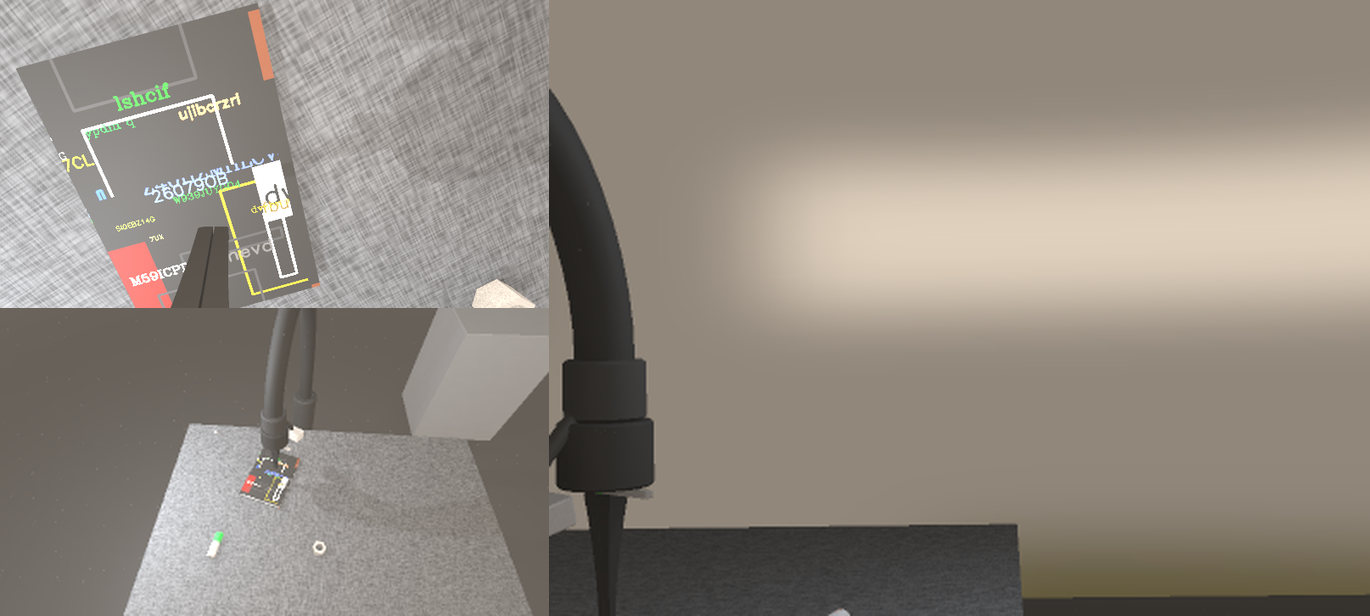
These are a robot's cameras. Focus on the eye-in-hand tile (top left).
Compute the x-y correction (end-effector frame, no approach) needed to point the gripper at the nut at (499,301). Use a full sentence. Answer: To line the gripper up with the nut at (499,301), it should move 22.2 cm to the right and 10.7 cm down.
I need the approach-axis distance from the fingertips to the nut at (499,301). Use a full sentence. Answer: Measured along the approach axis, the fingertips are short of the nut at (499,301) by 5.7 cm.
